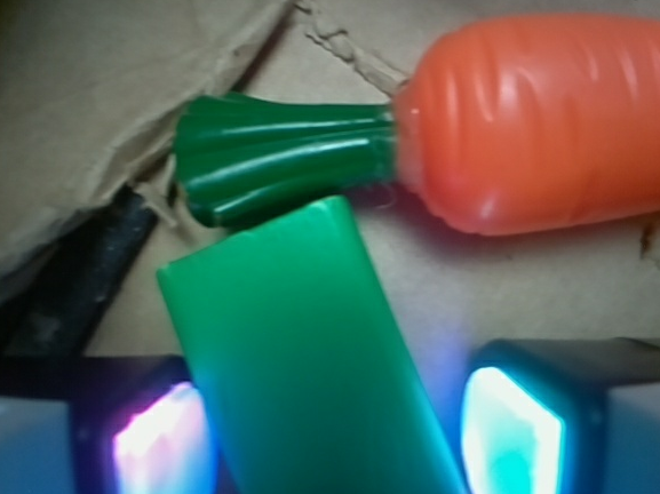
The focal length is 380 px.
[request] How far from the camera would you say the carrot at pixel column 542, row 121 is?
[reply] The camera is 4 cm from the carrot at pixel column 542, row 121.
[request] what depth is the spot at column 618, row 336 at
[reply] Around 7 cm.
[request] what is distance between the spot at column 241, row 73 and the carrot at pixel column 542, row 121
[reply] 5 cm
[request] Tell me: the spot at column 196, row 57 or the spot at column 450, row 487, which is nearer the camera?
[reply] The spot at column 450, row 487 is closest.
[request] From where this photo was taken, how far away is the spot at column 127, row 60?
[reply] The depth is 7 cm.
